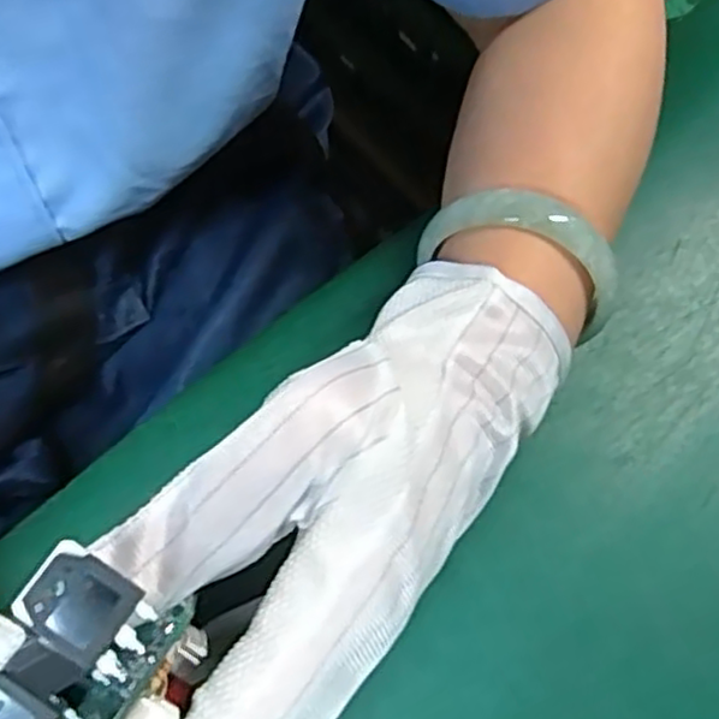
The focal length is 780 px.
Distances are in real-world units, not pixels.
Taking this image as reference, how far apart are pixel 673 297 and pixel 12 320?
283mm

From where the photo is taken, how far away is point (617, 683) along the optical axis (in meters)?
0.274

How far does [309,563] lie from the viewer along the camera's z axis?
0.625 ft

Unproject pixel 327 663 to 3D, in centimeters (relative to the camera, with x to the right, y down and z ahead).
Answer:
(-0.6, 6.4, 18.6)

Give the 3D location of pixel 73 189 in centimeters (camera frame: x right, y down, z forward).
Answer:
(-10.7, -6.6, 29.7)

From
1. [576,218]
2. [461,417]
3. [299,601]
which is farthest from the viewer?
[576,218]

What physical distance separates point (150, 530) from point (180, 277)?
238 millimetres

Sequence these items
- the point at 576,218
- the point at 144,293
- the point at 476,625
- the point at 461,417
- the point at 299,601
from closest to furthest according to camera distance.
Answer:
the point at 299,601 → the point at 461,417 → the point at 576,218 → the point at 476,625 → the point at 144,293

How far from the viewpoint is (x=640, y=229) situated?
31.3cm

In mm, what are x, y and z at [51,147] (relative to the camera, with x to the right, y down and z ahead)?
(-112, -78, 284)

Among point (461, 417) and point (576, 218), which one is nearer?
point (461, 417)

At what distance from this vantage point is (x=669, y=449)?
0.965ft

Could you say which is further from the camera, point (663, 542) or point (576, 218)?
point (663, 542)

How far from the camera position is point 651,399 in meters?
0.297

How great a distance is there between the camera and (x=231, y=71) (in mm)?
281

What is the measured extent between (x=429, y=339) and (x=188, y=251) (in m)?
0.224

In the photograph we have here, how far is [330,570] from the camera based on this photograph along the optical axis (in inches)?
7.45

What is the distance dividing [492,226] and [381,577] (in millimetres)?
113

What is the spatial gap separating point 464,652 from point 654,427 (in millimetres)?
104

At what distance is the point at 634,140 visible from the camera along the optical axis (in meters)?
0.277

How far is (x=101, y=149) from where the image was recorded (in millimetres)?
288

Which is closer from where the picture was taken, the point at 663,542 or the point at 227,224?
the point at 663,542
